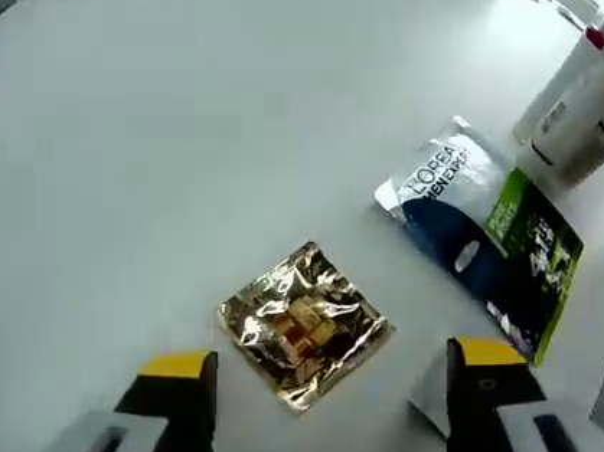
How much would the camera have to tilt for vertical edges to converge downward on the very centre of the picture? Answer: 25 deg
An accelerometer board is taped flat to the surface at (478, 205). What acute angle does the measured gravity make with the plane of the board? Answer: 89 deg
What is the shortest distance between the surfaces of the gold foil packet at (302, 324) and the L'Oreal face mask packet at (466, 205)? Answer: 45 mm
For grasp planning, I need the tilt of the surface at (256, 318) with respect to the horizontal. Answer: 0 deg
